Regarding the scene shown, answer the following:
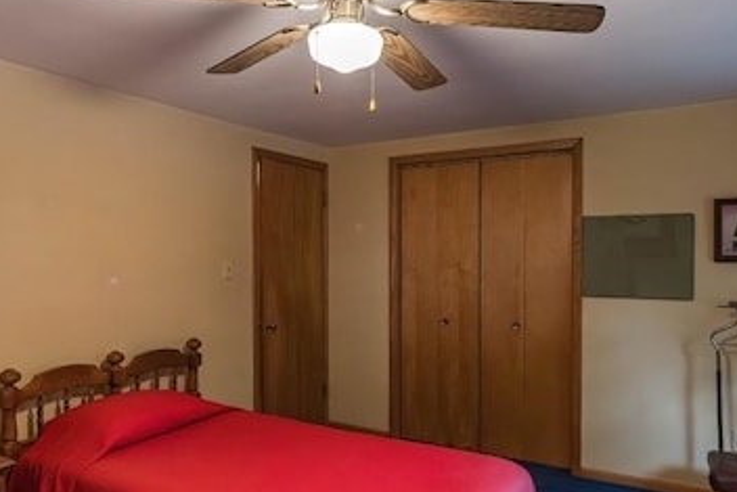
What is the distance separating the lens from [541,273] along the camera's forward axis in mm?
4044

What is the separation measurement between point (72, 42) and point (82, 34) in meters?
0.13

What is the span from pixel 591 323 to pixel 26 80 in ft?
11.4

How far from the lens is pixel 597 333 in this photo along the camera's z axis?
381cm

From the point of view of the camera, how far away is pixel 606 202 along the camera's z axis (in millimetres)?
3835

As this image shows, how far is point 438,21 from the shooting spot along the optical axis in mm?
1729

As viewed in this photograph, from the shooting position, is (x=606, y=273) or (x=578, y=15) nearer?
(x=578, y=15)

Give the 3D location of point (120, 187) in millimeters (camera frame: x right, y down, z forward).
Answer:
(-1357, -311, 3222)

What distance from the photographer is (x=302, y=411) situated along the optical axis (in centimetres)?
451

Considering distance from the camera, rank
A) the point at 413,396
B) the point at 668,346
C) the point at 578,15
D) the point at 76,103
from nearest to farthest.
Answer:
the point at 578,15 < the point at 76,103 < the point at 668,346 < the point at 413,396

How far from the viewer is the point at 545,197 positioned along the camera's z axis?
4057mm

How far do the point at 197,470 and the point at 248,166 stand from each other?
89.6 inches

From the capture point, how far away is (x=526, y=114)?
3.78 m

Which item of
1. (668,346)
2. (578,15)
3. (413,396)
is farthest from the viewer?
(413,396)

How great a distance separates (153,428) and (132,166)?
146 centimetres

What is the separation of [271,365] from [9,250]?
77.6 inches

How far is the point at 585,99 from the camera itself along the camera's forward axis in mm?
3438

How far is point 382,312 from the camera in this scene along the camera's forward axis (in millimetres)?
4608

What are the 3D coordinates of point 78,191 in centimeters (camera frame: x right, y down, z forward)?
(-148, -27, 300)

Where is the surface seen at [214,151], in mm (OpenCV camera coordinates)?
(-991, -594, 3814)

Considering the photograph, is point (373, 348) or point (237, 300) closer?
point (237, 300)

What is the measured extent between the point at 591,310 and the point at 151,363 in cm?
275

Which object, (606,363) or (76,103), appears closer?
(76,103)
